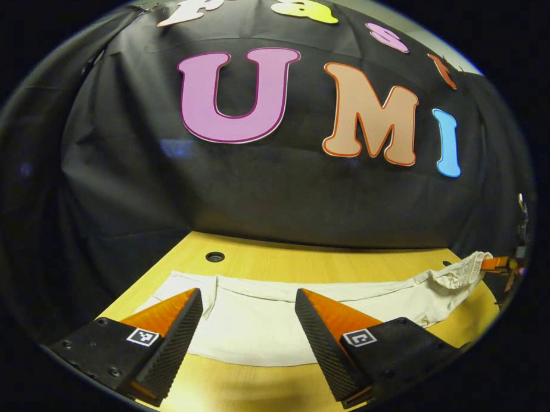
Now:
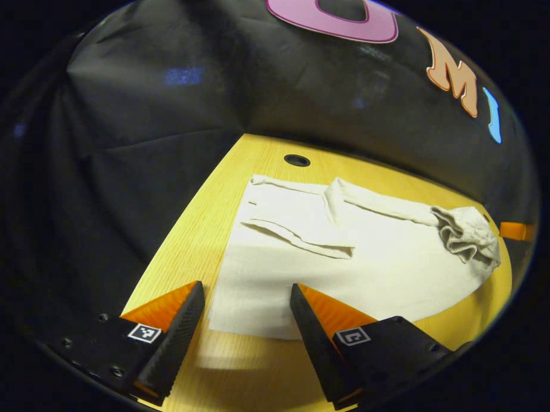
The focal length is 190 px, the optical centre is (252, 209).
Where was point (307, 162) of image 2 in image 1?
[223, 257]
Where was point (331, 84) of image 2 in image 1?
[236, 193]
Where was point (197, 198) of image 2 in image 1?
[139, 282]
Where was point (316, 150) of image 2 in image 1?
[240, 244]
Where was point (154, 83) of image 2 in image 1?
[123, 195]
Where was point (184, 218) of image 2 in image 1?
[129, 291]
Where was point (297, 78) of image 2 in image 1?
[212, 192]
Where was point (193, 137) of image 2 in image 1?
[152, 235]
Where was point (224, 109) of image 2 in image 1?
[170, 216]
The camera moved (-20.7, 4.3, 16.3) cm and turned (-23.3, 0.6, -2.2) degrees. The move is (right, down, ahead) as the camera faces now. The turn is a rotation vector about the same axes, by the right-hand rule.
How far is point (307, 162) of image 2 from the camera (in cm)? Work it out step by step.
In image 1: (223, 257)
Lens distortion: too large to triangulate
Depth ≈ 37.4 cm
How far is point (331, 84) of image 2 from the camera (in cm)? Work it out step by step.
In image 1: (236, 193)
Lens distortion: too large to triangulate
Depth ≈ 29.4 cm
